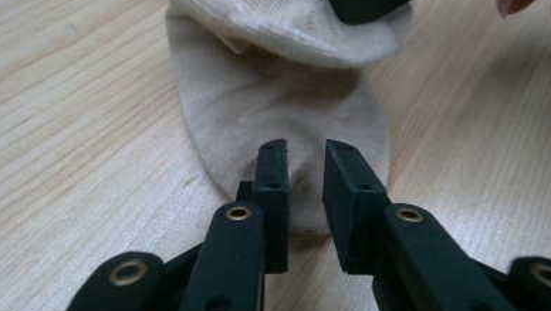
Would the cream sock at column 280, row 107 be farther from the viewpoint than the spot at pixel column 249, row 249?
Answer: Yes.
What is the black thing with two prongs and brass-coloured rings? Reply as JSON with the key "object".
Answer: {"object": "robot gripper"}
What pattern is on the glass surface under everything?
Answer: It's wood, not glass; it has wood grain.
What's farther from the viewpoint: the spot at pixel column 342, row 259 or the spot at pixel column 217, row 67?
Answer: The spot at pixel column 217, row 67.
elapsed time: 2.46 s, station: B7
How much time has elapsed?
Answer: 2.46 s
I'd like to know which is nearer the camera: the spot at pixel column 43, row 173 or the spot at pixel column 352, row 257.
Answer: The spot at pixel column 352, row 257.
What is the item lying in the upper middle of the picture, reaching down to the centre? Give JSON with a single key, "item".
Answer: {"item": "knitted fabric item, probably a sock"}
